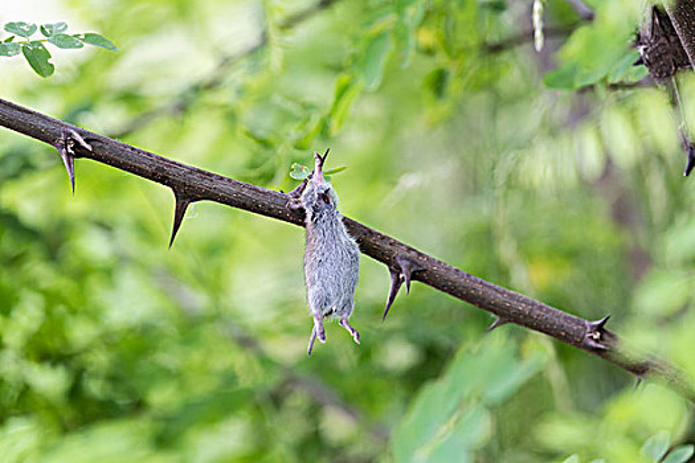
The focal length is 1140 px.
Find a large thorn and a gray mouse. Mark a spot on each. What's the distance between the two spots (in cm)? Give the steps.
Large thorn: pixel (69, 152), depth ≈ 40.2 cm
Gray mouse: pixel (327, 255), depth ≈ 41.0 cm
Offset across the image ≈ 9.8 cm
Depth offset = 41.0 − 40.2 = 0.8 cm
Straight-line distance = √(offset across the image² + depth offset²) = √(9.8² + 0.8²) = 9.8 cm
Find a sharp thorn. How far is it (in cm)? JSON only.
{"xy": [179, 214], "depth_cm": 41.9}
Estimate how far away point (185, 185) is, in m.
0.406
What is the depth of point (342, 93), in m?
0.588
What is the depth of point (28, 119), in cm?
40.2
